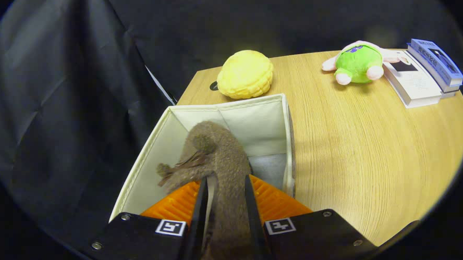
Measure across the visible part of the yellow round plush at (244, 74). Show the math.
True span ~ 14.8 cm
Edge pixels: (218, 74), (272, 74)
Span in the image = 272 - 218 = 54 px
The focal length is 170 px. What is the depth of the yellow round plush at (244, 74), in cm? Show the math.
Depth = focal length * true span / span in the image = 170 * 14.8 / 54 = 46.6 cm
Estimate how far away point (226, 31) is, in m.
0.677
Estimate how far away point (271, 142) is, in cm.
26.6
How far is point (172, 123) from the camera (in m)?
0.262
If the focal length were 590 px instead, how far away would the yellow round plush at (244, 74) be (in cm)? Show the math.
Depth = focal length * true span / span in the image = 590 * 14.8 / 54 = 161.7 cm
